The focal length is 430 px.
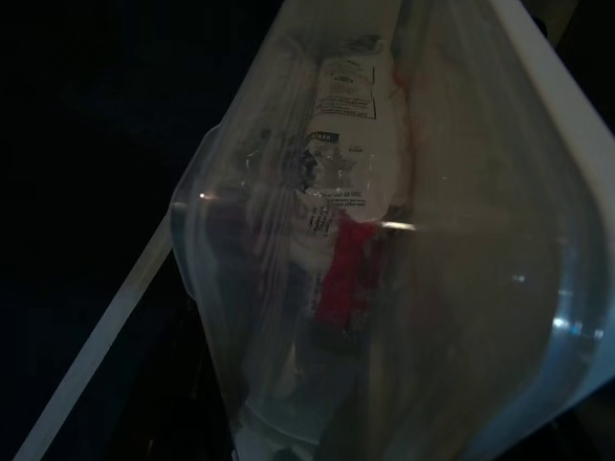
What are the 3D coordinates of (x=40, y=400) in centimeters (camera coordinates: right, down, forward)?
(-35.8, 22.8, 56.5)

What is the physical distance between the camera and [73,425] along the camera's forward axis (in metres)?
0.576

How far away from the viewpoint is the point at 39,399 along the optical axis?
1.853ft

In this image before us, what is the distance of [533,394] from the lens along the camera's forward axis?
90 millimetres

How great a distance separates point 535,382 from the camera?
8.9 cm

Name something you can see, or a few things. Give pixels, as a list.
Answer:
- clear plastic container (411, 235)
- white-and-red packet (342, 197)

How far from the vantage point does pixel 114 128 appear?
1.990 ft

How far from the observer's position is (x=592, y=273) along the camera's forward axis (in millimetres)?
83

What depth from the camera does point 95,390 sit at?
1.921 ft

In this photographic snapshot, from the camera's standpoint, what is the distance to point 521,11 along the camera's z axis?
13.4 centimetres
